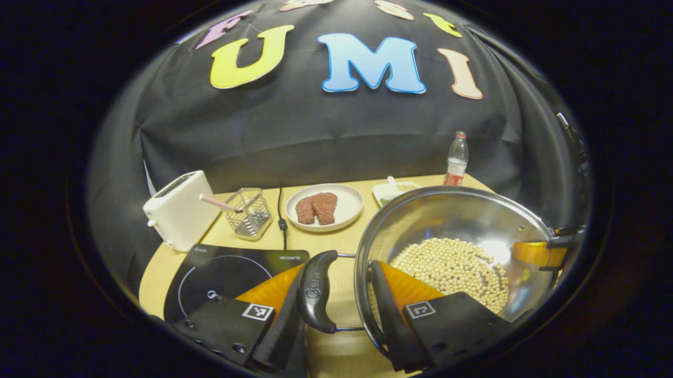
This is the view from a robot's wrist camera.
closest between point (409,229) and point (217,94)	Point (409,229).
3D distance between point (310,232) and point (409,229)	9.8 inches.
point (310,232) depth from viewpoint	15.4 inches.
Distance (point (330,222), point (459,258))	11.9 inches.
